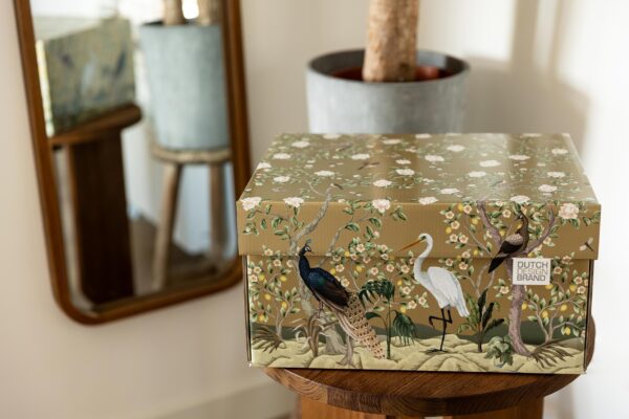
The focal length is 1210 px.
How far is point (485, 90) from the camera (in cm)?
180.1
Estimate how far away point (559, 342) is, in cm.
133.0
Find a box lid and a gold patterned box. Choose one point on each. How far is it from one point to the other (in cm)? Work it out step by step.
Box lid: pixel (419, 194), depth ~ 131.5 cm
Gold patterned box: pixel (419, 254), depth ~ 130.1 cm
Gap across the image ~ 6.4 cm
Depth gap = 131.5 - 130.1 = 1.4 cm
Straight-line distance = sqrt(gap across the image**2 + depth gap**2) = sqrt(6.4**2 + 1.4**2) = 6.6 cm
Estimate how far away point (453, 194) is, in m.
1.312
